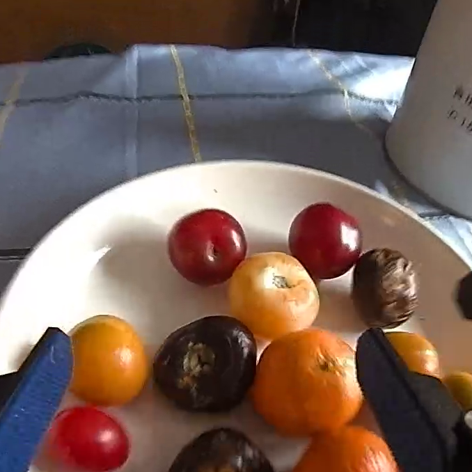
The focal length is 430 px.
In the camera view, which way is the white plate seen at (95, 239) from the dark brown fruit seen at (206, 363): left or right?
left
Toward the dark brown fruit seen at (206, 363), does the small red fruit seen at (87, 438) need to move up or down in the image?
up
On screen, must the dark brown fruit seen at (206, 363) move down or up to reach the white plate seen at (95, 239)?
up
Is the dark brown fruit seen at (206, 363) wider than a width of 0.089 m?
no
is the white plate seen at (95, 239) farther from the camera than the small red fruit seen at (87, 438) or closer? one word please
farther
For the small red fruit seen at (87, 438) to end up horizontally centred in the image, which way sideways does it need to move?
right
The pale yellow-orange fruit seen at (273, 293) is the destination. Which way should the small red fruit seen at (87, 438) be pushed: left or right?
right
